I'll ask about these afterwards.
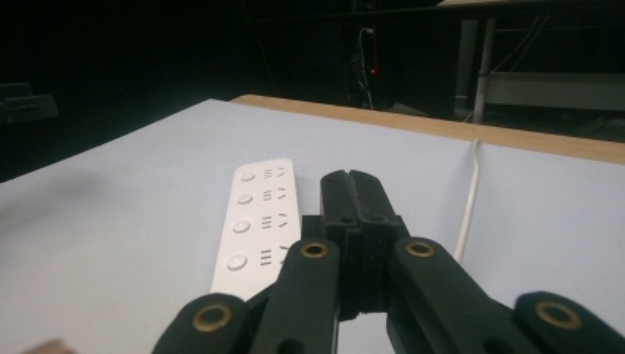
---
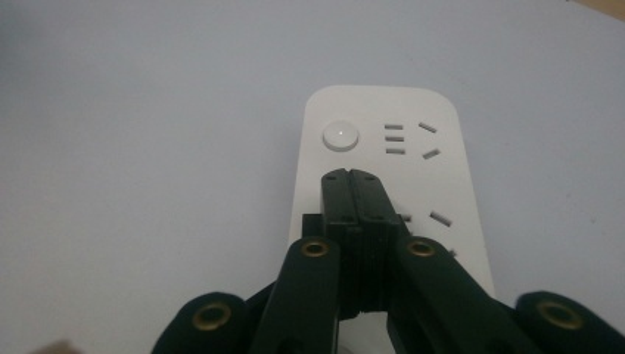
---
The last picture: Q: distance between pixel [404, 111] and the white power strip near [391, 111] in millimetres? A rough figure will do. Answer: 6 millimetres
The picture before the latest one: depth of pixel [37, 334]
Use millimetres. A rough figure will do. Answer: 243 millimetres
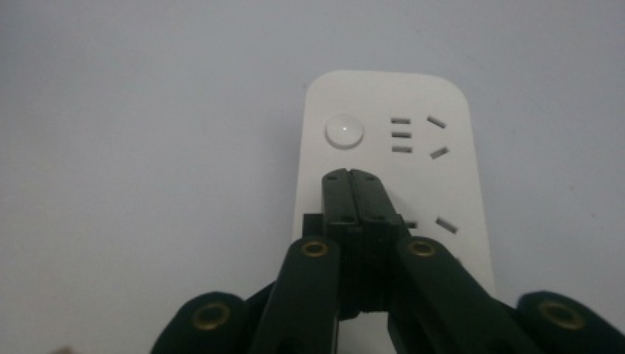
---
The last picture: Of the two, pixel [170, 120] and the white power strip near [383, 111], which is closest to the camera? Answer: the white power strip near [383, 111]
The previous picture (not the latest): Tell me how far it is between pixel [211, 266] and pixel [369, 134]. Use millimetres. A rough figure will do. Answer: 89 millimetres
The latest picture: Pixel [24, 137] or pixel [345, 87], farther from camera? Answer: pixel [24, 137]
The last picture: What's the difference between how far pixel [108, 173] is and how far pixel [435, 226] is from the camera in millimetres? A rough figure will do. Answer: 38 millimetres
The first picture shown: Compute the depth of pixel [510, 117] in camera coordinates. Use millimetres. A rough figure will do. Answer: 1720 millimetres
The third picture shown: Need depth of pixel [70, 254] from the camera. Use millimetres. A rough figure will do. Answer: 138 millimetres
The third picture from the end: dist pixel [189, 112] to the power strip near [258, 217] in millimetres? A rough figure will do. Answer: 490 millimetres
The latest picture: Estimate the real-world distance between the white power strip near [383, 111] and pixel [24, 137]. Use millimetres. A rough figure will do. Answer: 179 millimetres
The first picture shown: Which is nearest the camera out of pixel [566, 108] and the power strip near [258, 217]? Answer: the power strip near [258, 217]
